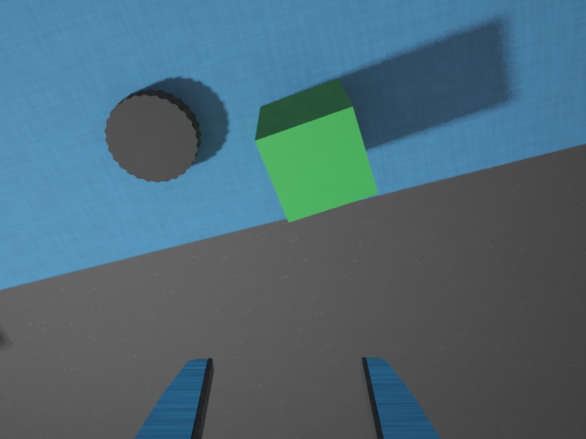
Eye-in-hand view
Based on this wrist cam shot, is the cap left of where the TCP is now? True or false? True
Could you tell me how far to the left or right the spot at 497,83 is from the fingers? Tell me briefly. Approximately 11 cm to the right.
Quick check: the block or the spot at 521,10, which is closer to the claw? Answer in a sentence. The block is the nearer one.
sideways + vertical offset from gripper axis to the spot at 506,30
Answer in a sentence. Jog 11 cm to the right and 5 cm up.
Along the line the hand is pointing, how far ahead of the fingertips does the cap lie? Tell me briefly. About 16 cm along the axis.
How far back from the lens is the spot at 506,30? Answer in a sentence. I'd say 23 cm.
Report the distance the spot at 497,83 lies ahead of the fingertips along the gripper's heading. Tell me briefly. 17 cm in the pointing direction.
